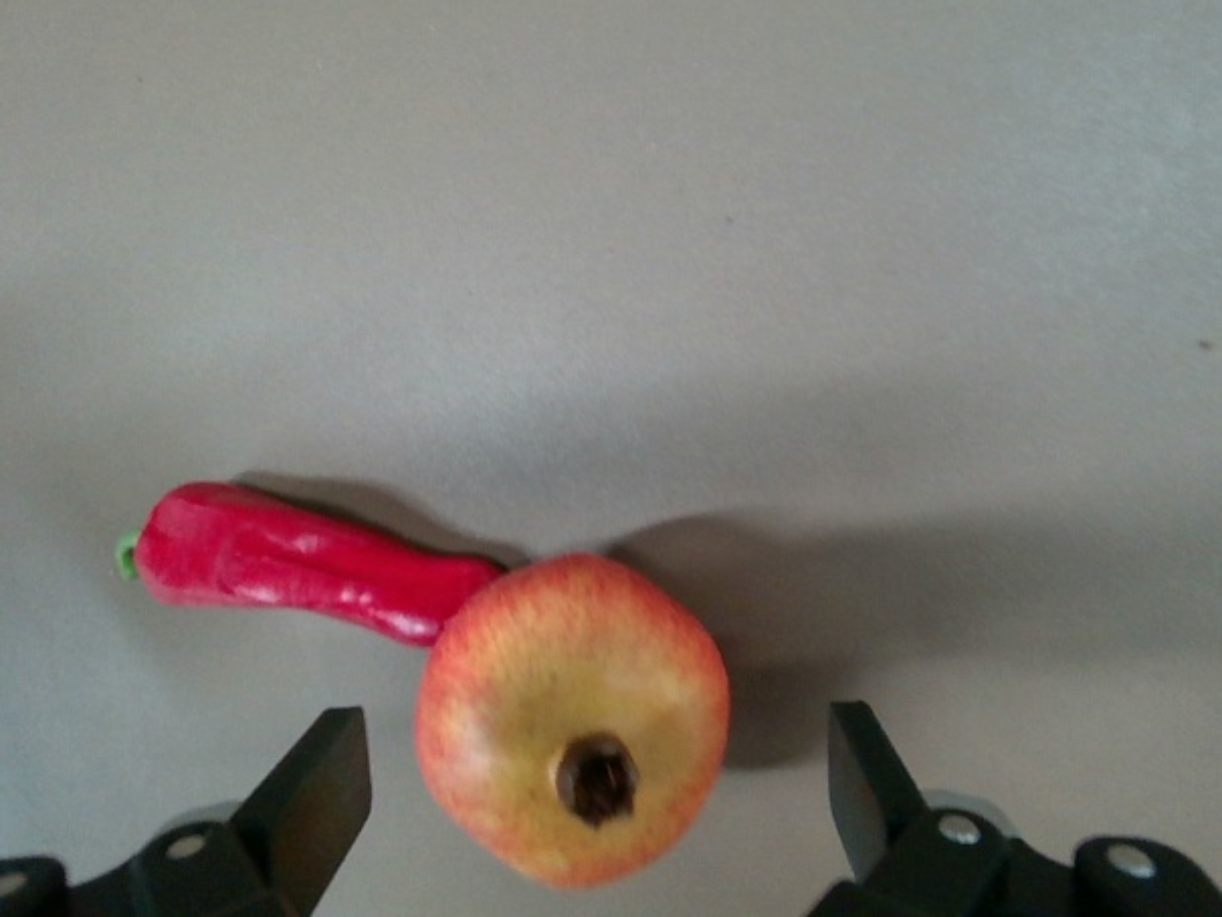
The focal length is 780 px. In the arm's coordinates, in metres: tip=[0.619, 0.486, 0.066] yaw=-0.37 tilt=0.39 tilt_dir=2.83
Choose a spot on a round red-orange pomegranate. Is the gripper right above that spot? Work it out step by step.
Round red-orange pomegranate: pixel (576, 720)
Where the gripper would land: (600, 719)
Gap right in the image ≈ -0.004 m
Gap up in the image ≈ 0.000 m
Image right, in the arm's axes = (cos(yaw), sin(yaw)) = (cos(-0.37), sin(-0.37)) = (0.932, -0.362)
Image up, in the arm's axes = (-sin(yaw), cos(yaw)) = (0.362, 0.932)
Move = gap right · image right + gap up · image up = -0.004 · (0.932, -0.362) + 0.000 · (0.362, 0.932) = (-0.004, 0.001) m
Target = tip + move = (0.619, 0.486) + (-0.004, 0.001) = (0.615, 0.487) m
Distance to move = √((-0.004)² + 0.001²) = 0.004 m
Lined up (within 0.02 m)? 0.004 < 0.02, so yes
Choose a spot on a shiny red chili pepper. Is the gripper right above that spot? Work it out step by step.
Shiny red chili pepper: pixel (306, 556)
Where the gripper would land: (600, 719)
Gap right in the image ≈ -0.108 m
Gap up in the image ≈ 0.017 m
Image right, in the arm's axes = (cos(yaw), sin(yaw)) = (cos(-0.37), sin(-0.37)) = (0.932, -0.362)
Image up, in the arm's axes = (-sin(yaw), cos(yaw)) = (0.362, 0.932)
Move = gap right · image right + gap up · image up = -0.108 · (0.932, -0.362) + 0.017 · (0.362, 0.932) = (-0.095, 0.055) m
Target = tip + move = (0.619, 0.486) + (-0.095, 0.055) = (0.524, 0.541) m
Distance to move = √((-0.095)² + 0.055²) = 0.110 m
Lined up (within 0.02 m)? 0.110 ≥ 0.02, so no
